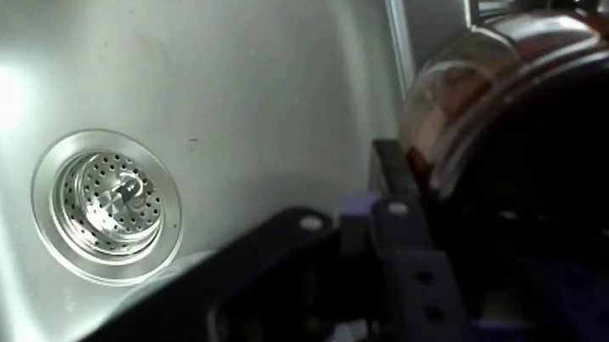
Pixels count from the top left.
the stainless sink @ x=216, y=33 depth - 40 cm
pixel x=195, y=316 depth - 10 cm
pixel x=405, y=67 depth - 23 cm
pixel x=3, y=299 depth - 48 cm
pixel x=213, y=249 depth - 45 cm
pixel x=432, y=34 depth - 23 cm
